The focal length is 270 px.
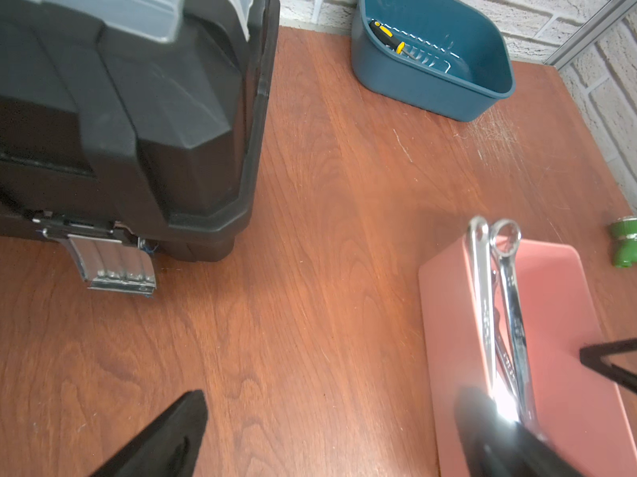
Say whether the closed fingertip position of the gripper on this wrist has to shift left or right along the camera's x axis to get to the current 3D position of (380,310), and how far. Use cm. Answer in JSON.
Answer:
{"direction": "right", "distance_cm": 6.1}

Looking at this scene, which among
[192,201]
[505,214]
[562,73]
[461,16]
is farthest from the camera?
[562,73]

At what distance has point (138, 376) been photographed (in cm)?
21.4

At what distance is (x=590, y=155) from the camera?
0.496 m

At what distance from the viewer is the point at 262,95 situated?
185 millimetres

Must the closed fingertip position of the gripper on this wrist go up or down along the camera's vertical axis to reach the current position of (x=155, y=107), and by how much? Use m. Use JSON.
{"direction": "up", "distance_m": 0.096}

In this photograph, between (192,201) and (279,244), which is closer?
(192,201)

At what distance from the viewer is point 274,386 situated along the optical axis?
23.5 centimetres

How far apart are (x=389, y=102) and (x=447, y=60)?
0.177 m

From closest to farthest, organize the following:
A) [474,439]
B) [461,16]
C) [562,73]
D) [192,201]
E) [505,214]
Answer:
[474,439] < [192,201] < [505,214] < [461,16] < [562,73]

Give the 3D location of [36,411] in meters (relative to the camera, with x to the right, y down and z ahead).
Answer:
(-0.193, 0.111, 0.194)

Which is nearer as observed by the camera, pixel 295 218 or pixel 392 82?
pixel 295 218

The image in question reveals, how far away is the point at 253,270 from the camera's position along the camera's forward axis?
260 millimetres

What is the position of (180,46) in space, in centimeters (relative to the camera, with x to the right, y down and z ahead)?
(-5.1, -6.7, 10.4)

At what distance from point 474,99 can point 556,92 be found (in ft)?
1.126

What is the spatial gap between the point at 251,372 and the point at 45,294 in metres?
0.166

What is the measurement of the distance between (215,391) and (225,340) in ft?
0.123

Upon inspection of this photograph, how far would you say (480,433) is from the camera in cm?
7.5

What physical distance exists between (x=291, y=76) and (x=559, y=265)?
0.377 metres

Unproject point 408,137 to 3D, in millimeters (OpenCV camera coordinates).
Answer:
(128, -133, 371)

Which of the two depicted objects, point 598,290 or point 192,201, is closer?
point 192,201

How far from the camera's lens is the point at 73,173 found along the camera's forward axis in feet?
0.396

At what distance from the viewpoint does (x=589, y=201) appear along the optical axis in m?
0.451

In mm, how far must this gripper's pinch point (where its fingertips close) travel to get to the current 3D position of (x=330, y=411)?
175

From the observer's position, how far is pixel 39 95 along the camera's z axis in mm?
94

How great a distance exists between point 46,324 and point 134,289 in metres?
0.071

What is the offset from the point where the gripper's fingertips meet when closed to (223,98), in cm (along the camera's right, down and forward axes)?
(-4.4, -10.4, 1.7)
